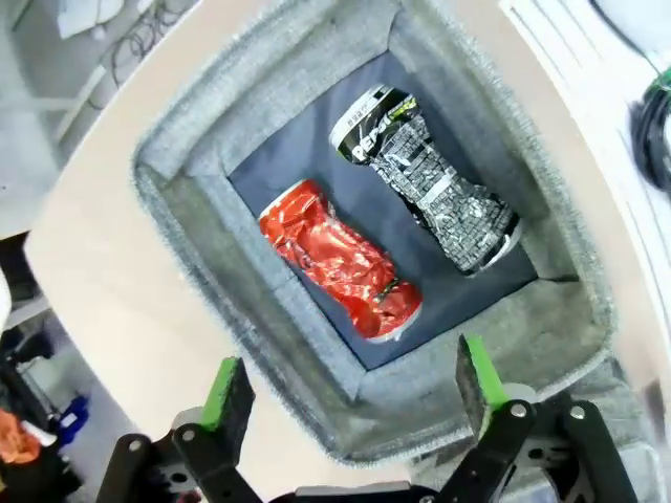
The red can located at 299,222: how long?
12 centimeters

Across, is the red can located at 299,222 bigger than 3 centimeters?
Yes

